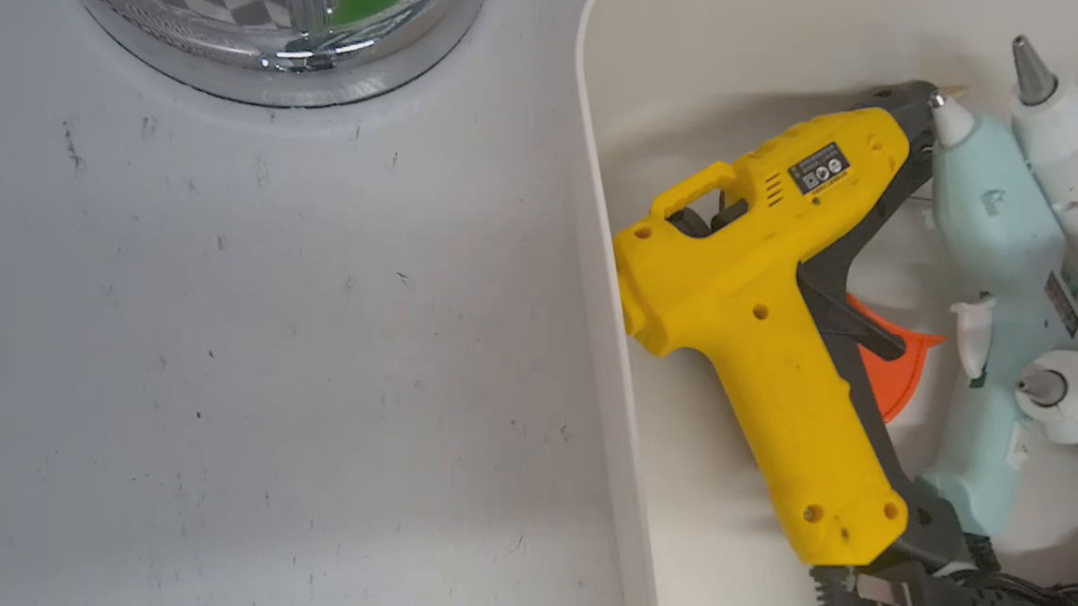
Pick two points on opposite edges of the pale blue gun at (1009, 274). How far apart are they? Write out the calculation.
Real size ≈ 13.3 cm
Endpoints: (1004, 530), (1012, 132)
Size in the image = √((1012 - 1004)² + (530 - 132)²) = 398 px
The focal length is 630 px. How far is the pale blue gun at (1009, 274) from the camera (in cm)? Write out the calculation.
Distance from the camera = focal length · real size / size in the image = 630 · 13.3 / 398 = 21.1 cm
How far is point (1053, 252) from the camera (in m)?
0.228
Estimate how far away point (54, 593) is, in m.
0.181
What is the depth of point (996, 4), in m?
0.235
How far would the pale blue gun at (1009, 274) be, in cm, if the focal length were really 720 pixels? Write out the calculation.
Distance from the camera = focal length · real size / size in the image = 720 · 13.3 / 398 = 24.1 cm
